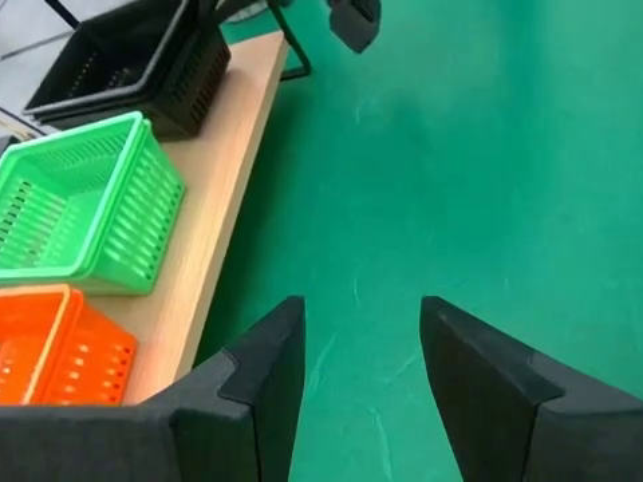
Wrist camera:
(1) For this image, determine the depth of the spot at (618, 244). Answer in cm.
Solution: It's roughly 22.3 centimeters from the lens.
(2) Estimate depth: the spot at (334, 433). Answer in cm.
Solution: Roughly 24.0 centimeters from the viewpoint.
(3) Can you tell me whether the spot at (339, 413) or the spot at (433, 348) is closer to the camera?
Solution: The spot at (433, 348) is nearer.
